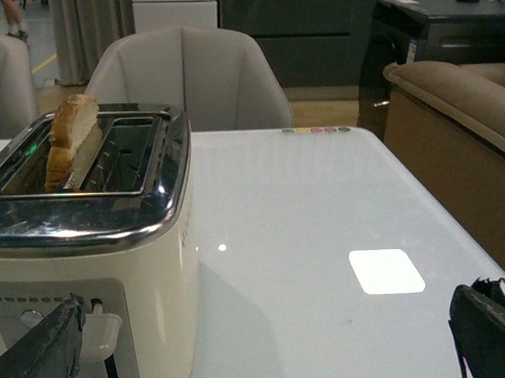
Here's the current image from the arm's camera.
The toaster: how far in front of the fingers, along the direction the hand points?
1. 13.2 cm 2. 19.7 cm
1
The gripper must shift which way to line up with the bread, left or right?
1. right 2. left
2
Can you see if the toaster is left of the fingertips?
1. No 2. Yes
2
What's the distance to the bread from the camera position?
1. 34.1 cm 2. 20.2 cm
1
